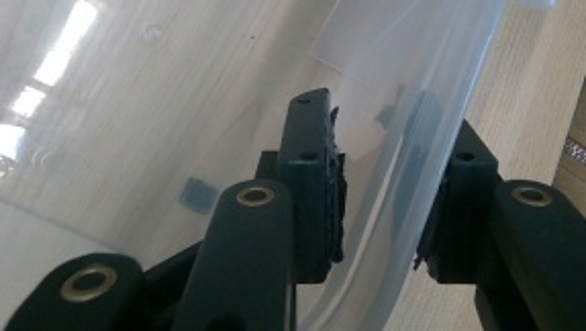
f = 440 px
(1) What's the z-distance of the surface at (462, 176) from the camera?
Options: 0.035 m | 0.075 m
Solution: 0.075 m
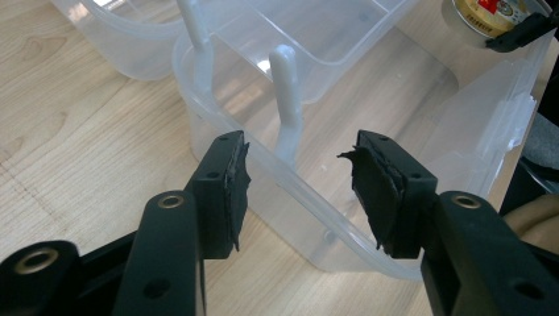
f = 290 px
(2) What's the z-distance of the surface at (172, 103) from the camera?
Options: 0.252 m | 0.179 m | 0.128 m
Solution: 0.252 m
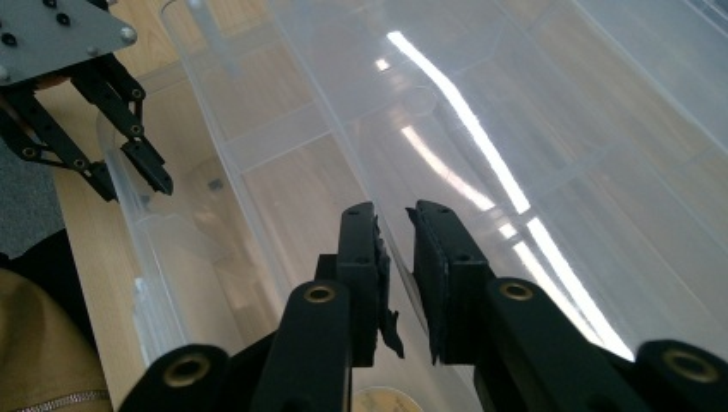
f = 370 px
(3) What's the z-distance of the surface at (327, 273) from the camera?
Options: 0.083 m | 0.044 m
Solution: 0.083 m
